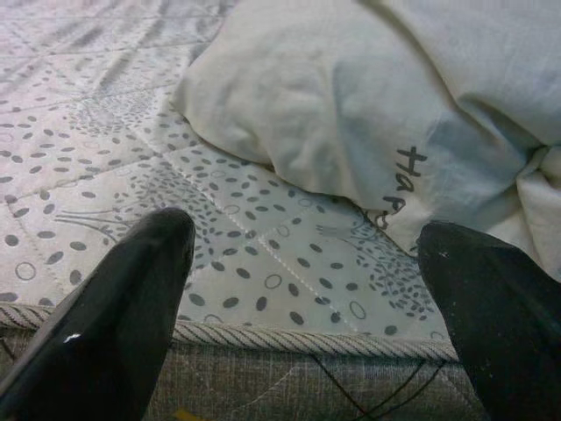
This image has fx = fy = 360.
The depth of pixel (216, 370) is 7 in.
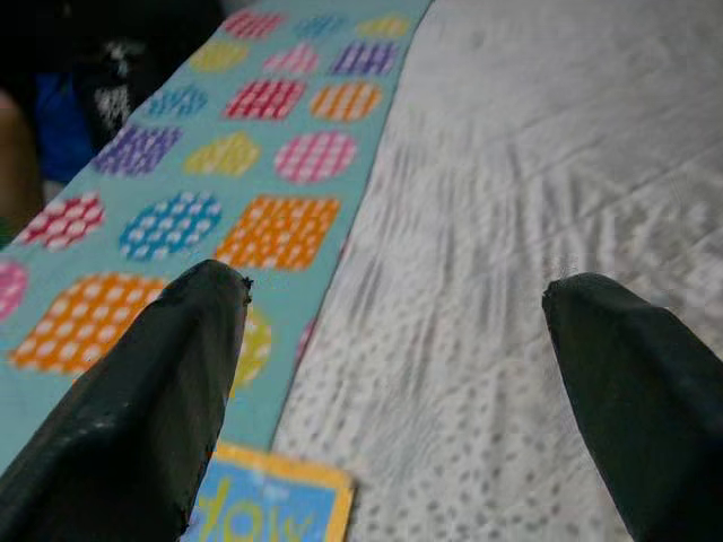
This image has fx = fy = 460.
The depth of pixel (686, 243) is 19 in.
